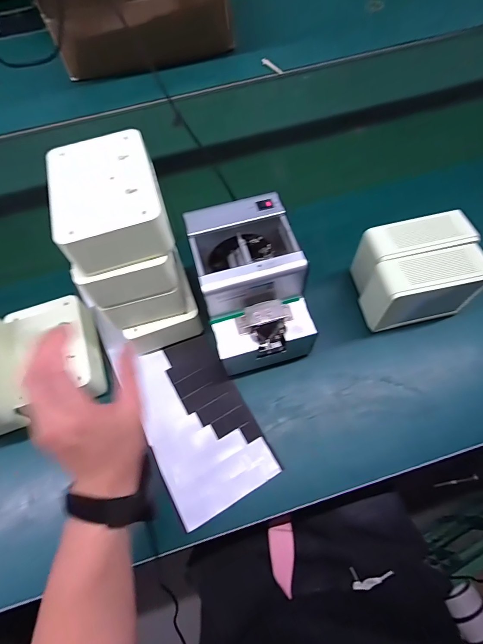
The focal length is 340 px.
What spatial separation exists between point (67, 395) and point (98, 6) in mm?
850

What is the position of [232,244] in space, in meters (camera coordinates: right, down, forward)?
(-0.012, -0.101, 0.448)

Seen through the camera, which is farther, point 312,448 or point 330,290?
point 330,290

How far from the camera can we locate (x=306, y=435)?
0.446 m

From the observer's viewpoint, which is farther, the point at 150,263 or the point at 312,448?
the point at 312,448

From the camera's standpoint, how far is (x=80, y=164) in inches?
14.26

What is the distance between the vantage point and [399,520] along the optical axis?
1.606 feet

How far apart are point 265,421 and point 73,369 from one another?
0.254 metres

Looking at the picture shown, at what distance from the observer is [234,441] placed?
449 millimetres

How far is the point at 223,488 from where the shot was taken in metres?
0.426

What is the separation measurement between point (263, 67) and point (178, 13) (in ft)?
0.702

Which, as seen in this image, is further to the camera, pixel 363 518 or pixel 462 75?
pixel 462 75

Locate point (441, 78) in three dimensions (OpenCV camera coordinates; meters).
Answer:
(0.542, -0.661, 0.933)

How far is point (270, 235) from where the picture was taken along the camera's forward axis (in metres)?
0.454

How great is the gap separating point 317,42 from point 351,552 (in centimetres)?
162.4

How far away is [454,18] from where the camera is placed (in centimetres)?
93.7

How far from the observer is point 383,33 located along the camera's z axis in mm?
1150

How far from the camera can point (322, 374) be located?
0.480 m

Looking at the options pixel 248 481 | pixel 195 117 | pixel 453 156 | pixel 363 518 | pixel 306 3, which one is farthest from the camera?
pixel 306 3

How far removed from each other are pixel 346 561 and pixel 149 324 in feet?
1.361

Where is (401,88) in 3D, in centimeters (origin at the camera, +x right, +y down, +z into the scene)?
(47.8, -70.0, 103.0)

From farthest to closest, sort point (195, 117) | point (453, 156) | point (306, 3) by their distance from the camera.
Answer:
point (306, 3) → point (453, 156) → point (195, 117)

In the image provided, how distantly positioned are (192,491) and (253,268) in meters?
0.280
